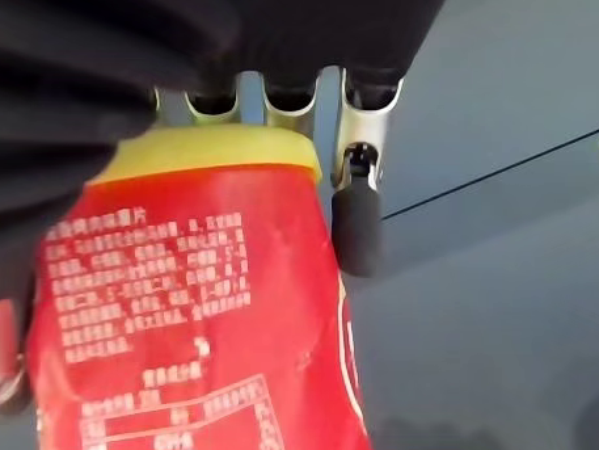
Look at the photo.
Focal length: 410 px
Range to point column 131, row 242? (in cm) Format: JSON
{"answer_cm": 7.7}
what is distance of point column 203, row 287 to the camera
(in cm) Format: JSON
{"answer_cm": 8.0}
Roughly how far is point column 154, row 369 from point column 212, row 227 in the actual scene? (in cm) Format: JSON
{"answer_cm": 2.9}
From where this photo was taken, how far away is point column 154, row 369? (in cm) Format: JSON
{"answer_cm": 7.6}
